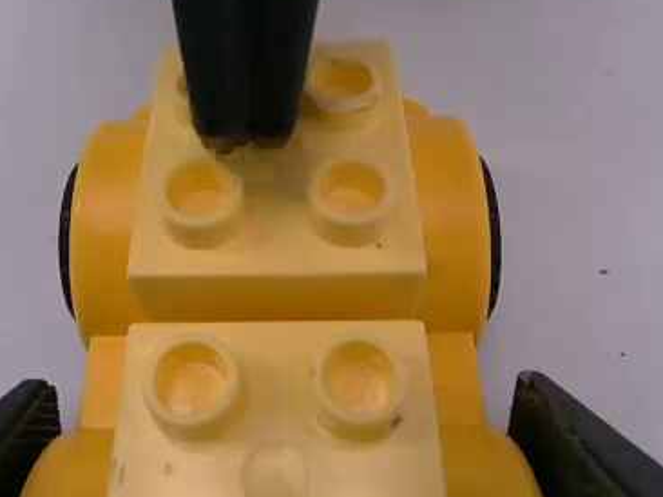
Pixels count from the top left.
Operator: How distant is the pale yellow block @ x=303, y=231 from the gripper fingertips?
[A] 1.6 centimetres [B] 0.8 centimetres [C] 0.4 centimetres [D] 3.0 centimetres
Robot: [D]
